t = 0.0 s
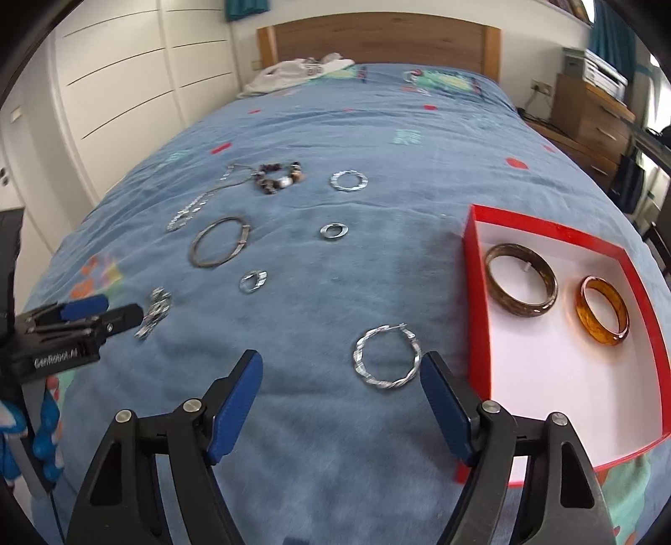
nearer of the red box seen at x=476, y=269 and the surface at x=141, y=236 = red box seen at x=476, y=269
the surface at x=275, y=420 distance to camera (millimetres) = 133
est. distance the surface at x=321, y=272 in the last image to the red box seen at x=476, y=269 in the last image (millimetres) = 113
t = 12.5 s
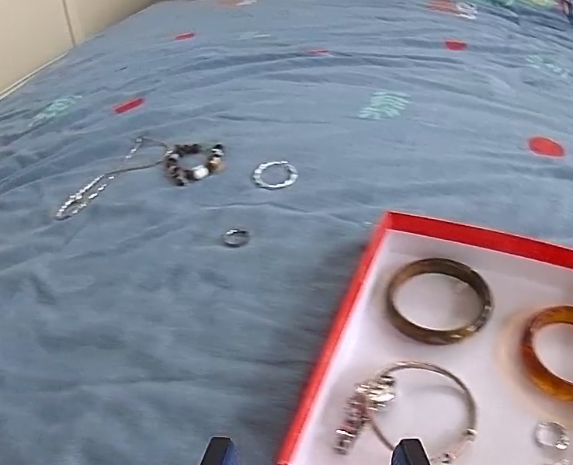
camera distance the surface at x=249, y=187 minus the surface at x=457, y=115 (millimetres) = -113
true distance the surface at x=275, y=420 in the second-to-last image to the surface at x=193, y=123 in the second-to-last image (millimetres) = 1709
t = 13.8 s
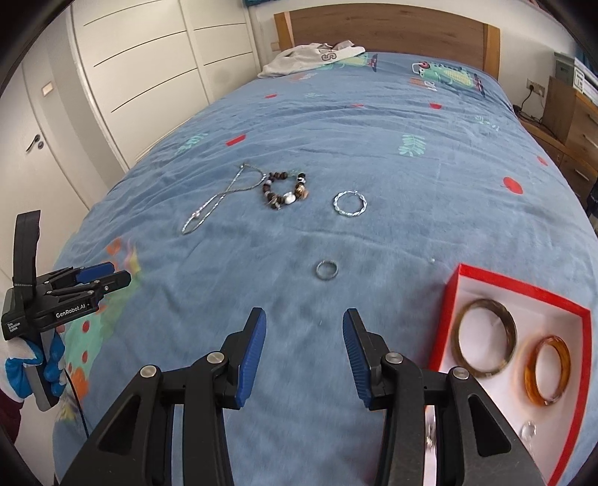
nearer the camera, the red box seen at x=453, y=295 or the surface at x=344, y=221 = red box seen at x=453, y=295
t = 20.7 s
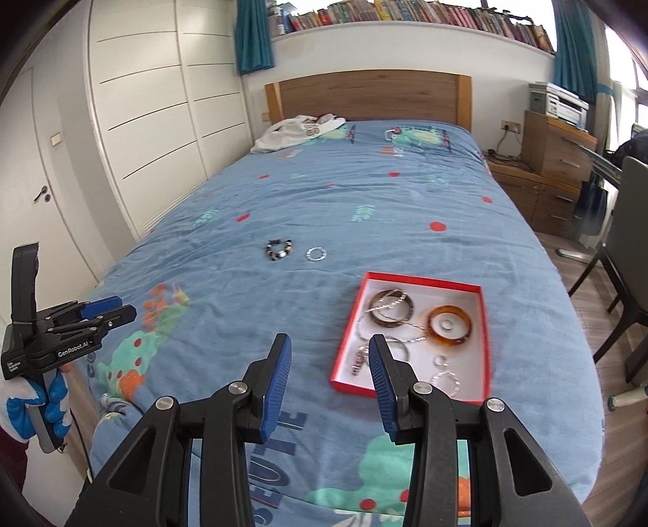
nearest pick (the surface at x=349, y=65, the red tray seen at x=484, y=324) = red tray seen at x=484, y=324
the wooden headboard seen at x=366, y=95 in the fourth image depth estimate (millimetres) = 1439
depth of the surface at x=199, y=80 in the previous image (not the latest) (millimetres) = 1029
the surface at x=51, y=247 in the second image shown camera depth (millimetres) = 425
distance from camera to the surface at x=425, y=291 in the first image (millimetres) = 175
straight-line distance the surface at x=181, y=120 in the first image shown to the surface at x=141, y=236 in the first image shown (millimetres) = 1352
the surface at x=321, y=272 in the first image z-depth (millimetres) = 197
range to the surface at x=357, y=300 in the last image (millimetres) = 385
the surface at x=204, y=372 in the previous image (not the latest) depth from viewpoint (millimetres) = 66
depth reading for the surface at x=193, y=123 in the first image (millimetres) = 1150
